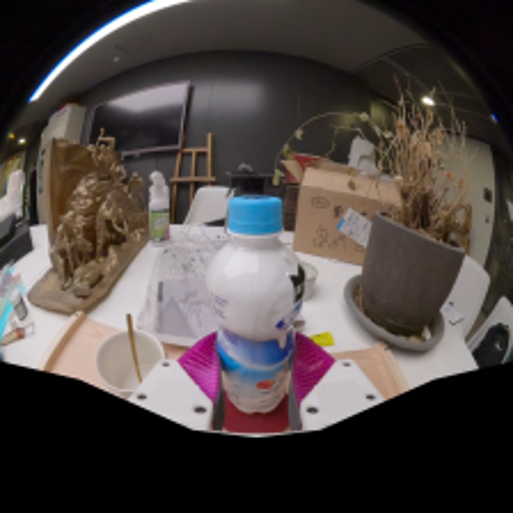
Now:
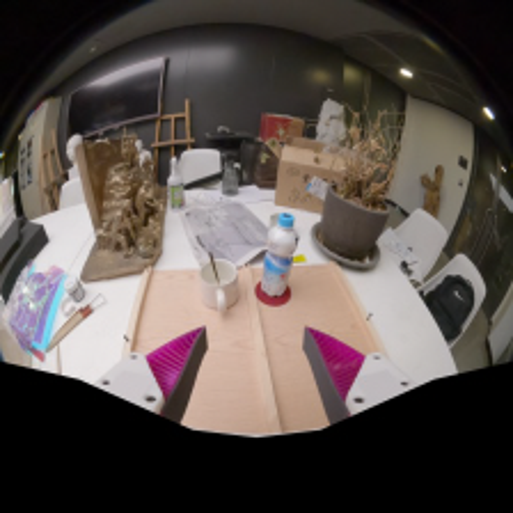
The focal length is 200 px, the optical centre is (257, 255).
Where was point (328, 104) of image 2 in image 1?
[358, 142]
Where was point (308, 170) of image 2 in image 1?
[340, 200]
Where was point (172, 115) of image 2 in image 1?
[194, 149]
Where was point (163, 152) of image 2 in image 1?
[182, 188]
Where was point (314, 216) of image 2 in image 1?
[350, 268]
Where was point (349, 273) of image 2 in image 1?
[403, 360]
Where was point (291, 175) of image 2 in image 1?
[318, 207]
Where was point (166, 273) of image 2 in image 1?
[96, 327]
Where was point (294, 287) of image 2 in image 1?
hidden
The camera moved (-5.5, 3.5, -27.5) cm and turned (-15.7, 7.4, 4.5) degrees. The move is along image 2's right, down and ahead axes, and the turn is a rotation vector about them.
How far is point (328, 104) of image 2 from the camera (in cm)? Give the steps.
Same point in image 1: (358, 142)
Lens distortion: too large to triangulate
Depth ≈ 162.4 cm
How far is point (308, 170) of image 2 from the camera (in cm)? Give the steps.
Same point in image 1: (340, 200)
Lens distortion: too large to triangulate
Depth ≈ 77.1 cm
